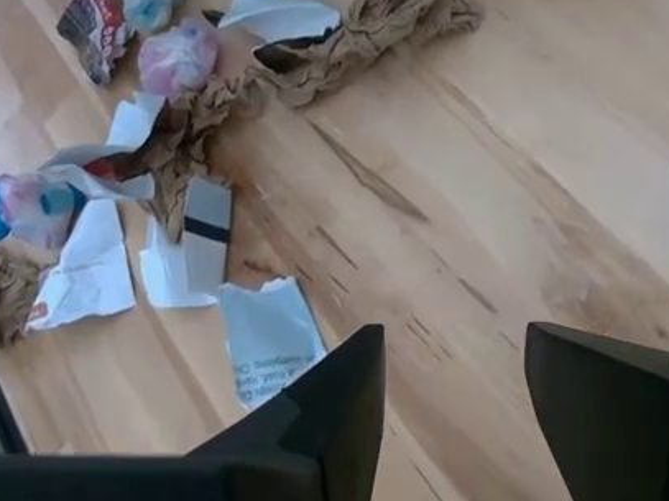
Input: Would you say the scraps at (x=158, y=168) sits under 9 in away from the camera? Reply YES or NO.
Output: NO.
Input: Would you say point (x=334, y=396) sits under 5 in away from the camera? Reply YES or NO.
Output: YES.
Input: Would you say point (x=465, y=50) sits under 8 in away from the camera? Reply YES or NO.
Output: NO.
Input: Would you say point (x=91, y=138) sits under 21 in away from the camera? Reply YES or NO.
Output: YES.
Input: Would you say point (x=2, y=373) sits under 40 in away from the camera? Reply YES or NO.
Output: YES.
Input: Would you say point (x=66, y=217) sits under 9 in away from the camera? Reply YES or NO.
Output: NO.
